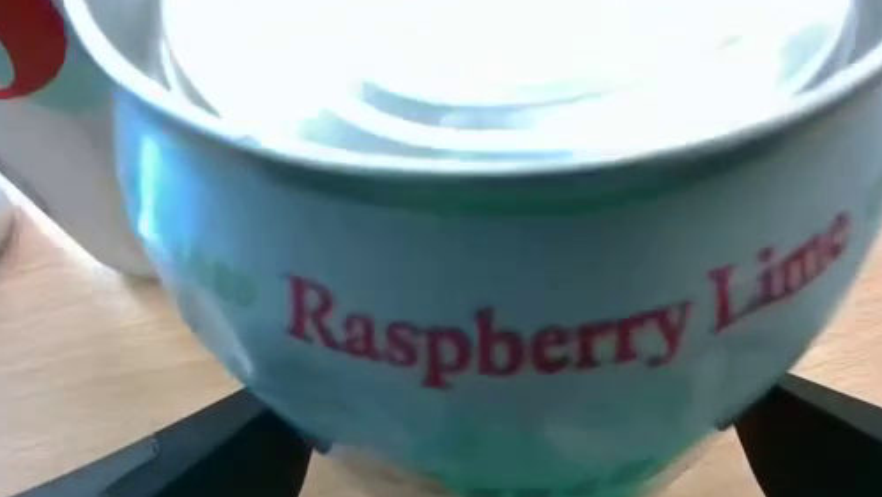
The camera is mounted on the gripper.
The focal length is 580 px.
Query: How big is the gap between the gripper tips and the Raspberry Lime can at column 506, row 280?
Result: 5.9 centimeters.
